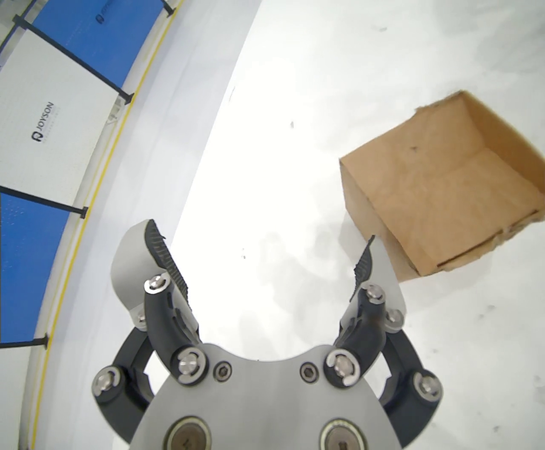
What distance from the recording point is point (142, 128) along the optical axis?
1.938 m

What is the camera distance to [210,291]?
0.254 m

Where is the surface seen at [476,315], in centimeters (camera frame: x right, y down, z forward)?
(15.5, 6.2, 13.8)

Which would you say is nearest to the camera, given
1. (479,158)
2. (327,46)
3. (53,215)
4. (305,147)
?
(479,158)

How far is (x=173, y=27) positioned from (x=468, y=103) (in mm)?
3379

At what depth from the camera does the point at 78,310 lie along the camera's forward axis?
1740 mm

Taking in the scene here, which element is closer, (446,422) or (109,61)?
(446,422)

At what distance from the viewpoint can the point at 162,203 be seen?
148.8 cm

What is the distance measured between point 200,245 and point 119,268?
203mm

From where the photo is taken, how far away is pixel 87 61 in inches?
74.48

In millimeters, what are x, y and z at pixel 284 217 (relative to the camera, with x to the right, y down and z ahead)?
(22, -15, 232)

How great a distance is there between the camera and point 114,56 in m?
2.080

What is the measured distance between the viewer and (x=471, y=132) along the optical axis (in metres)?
0.107

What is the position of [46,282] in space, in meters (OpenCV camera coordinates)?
(-2.286, 0.539, 1.973)

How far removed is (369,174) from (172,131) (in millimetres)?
1928

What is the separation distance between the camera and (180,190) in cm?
142.8

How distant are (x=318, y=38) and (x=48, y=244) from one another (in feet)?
9.379

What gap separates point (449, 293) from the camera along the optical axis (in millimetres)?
149

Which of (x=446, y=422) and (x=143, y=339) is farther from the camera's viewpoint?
(x=446, y=422)

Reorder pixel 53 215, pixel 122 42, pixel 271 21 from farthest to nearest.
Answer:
pixel 122 42 → pixel 53 215 → pixel 271 21

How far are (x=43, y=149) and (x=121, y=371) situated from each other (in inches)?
110.16

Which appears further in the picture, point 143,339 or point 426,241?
point 426,241

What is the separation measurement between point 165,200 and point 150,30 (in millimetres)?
2494
